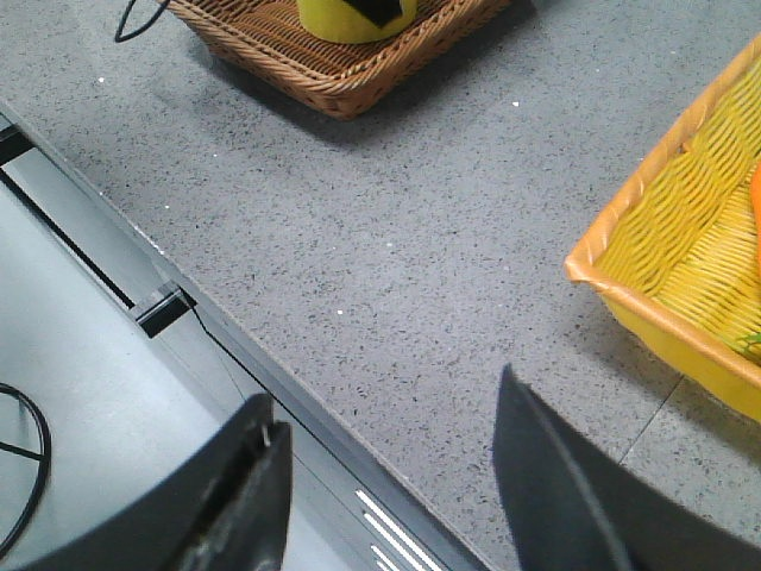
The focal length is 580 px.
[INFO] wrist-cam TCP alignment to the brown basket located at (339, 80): left 0.031 m / up 0.052 m
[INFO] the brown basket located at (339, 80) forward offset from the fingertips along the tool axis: 0.331 m
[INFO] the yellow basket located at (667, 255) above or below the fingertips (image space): above
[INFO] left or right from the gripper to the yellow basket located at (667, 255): right
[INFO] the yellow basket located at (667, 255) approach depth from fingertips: 0.238 m
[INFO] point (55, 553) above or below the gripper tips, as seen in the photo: below
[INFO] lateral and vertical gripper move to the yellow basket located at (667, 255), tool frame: right 0.169 m / down 0.044 m
